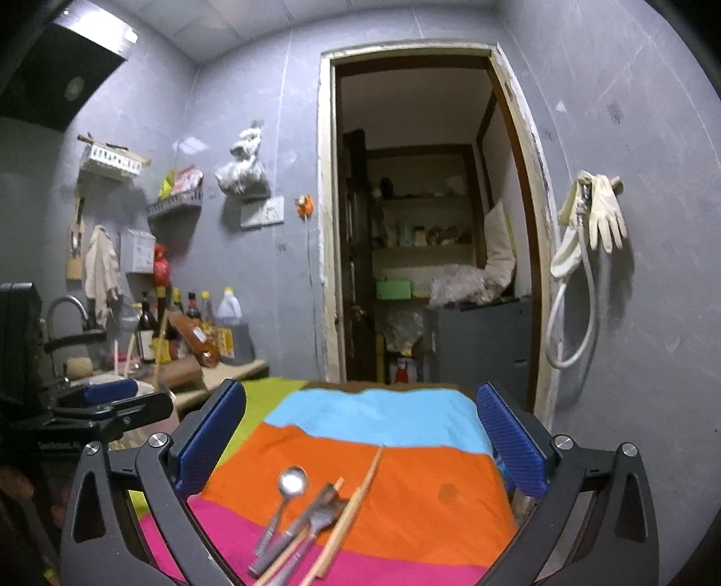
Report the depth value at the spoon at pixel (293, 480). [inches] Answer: 10.9 inches
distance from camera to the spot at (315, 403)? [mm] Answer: 484 millimetres
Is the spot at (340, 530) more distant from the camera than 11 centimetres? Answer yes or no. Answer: yes
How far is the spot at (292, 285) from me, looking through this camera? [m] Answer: 0.874 metres
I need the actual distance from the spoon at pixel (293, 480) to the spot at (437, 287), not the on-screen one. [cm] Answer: 115.3 centimetres
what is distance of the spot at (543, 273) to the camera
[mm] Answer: 745 millimetres
